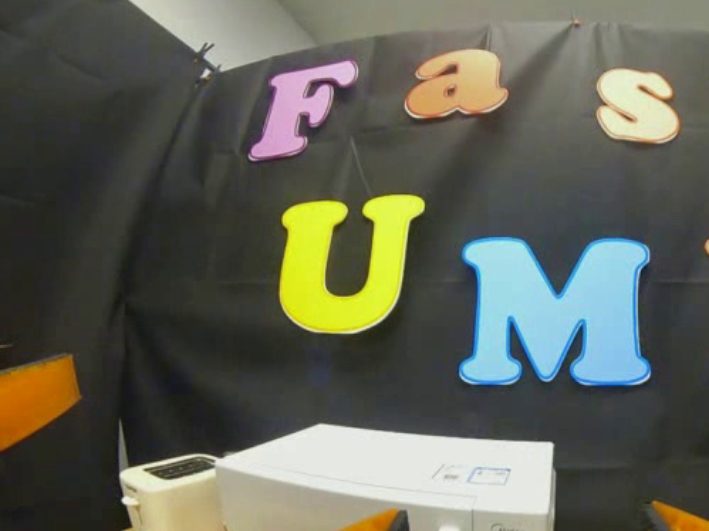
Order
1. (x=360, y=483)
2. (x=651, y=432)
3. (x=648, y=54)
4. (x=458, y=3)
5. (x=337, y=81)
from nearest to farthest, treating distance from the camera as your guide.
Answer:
(x=360, y=483) < (x=651, y=432) < (x=648, y=54) < (x=337, y=81) < (x=458, y=3)

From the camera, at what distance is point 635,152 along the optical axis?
76.9 cm

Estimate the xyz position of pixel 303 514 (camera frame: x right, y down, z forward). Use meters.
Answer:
(-0.085, 0.321, 0.466)

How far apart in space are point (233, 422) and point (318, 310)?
0.352 meters

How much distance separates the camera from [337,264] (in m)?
0.971

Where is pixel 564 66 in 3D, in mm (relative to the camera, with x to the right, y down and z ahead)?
(436, -551, 894)

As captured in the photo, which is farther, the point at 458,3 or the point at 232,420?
the point at 458,3

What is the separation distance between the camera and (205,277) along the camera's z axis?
42.69 inches

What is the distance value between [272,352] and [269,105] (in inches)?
29.13

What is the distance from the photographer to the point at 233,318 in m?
1.026

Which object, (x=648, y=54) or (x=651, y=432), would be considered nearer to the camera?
(x=651, y=432)

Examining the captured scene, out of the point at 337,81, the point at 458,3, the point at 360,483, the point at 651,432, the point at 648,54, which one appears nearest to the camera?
the point at 360,483

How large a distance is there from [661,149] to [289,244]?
83.0 cm

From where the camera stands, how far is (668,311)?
26.13 inches

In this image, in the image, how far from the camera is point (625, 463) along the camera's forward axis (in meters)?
0.623

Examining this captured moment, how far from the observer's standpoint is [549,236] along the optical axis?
803 millimetres

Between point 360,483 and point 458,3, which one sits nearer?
point 360,483

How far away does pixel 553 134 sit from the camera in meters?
0.856

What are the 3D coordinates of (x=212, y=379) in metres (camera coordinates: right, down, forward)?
(-0.346, 0.278, 1.001)

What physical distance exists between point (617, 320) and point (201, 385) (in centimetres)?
91.6

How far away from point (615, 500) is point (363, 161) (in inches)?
37.87

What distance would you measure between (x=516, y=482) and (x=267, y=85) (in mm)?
1251

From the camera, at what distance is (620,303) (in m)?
0.712
